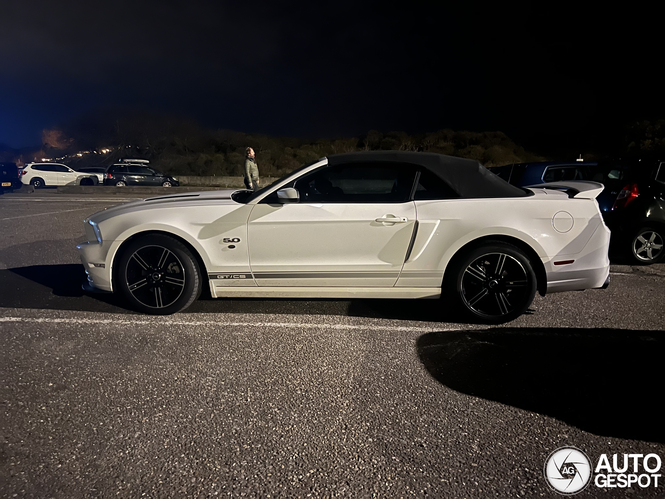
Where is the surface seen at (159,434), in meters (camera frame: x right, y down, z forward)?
(-0.86, 0.92, 2.22)

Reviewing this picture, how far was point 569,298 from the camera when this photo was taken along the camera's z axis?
15.5 feet

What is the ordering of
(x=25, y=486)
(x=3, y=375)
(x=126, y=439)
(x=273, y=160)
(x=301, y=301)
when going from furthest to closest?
(x=273, y=160) > (x=301, y=301) > (x=3, y=375) > (x=126, y=439) > (x=25, y=486)

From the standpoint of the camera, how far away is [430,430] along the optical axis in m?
2.29

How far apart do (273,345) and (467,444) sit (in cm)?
166

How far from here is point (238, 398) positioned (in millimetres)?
2586

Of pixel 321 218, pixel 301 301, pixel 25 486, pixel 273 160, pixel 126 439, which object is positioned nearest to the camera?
pixel 25 486

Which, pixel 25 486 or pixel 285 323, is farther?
pixel 285 323

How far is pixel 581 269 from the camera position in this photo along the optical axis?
3.88m

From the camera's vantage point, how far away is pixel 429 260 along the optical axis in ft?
12.6

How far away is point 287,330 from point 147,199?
1.98 meters

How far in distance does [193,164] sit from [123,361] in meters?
45.6

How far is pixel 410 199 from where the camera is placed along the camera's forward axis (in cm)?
389

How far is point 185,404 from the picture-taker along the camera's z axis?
8.25 ft

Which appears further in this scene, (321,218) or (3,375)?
(321,218)

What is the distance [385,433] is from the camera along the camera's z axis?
89.2 inches

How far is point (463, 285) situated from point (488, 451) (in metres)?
1.90

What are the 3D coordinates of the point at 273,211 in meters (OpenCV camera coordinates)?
(-0.52, -0.33, 3.88)

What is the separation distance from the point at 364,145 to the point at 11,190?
36518 mm

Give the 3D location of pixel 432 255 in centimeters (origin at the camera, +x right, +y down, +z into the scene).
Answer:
(86, 5, 383)

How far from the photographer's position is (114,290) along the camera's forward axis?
161 inches

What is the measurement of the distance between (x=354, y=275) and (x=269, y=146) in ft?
190
